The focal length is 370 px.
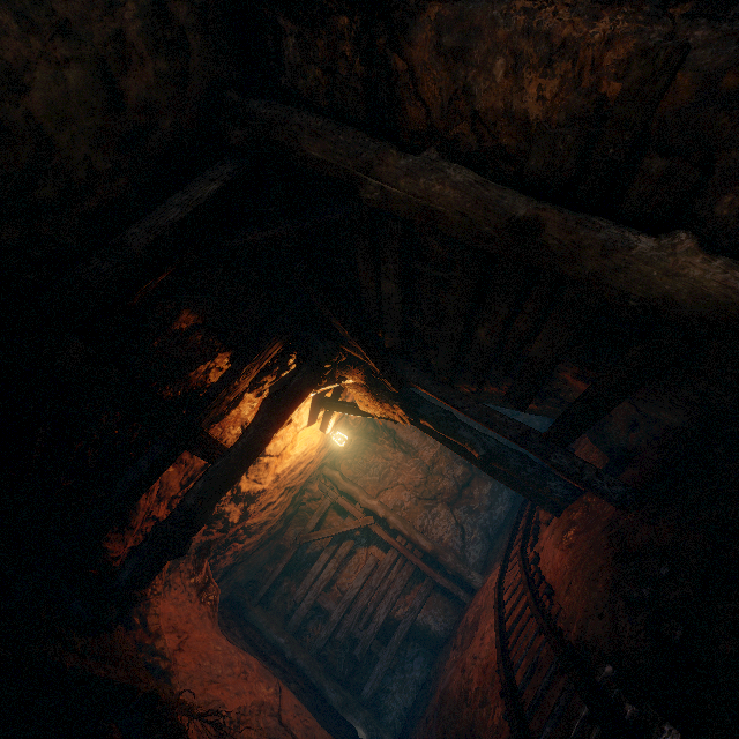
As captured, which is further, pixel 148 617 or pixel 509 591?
pixel 509 591

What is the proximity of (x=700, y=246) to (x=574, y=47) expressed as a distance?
117 centimetres

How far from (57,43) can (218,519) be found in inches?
240

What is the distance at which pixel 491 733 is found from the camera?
396 centimetres

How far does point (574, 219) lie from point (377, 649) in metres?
9.31

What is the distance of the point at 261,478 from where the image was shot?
6676mm

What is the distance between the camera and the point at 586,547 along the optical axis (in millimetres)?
3979

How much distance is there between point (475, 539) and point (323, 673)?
179 inches

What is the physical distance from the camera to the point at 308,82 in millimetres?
2840

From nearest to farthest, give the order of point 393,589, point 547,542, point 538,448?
point 538,448, point 547,542, point 393,589

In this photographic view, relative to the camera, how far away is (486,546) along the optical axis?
947cm

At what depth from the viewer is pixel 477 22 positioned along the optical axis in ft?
6.59

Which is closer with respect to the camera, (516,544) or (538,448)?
(538,448)

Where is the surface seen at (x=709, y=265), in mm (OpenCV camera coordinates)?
(1509, -464, 1640)

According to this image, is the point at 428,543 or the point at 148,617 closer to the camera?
the point at 148,617

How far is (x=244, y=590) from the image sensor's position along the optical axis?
8641 mm

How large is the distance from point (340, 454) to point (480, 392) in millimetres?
6064

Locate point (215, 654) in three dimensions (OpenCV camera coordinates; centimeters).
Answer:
(-234, 432, 561)

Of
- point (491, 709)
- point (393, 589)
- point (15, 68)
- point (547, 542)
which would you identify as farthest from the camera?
point (393, 589)

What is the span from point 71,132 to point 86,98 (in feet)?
0.73

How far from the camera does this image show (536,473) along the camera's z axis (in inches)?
212

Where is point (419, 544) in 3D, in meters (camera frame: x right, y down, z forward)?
(1.18, 4.12, 8.71)

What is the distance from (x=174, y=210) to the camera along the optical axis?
275 centimetres
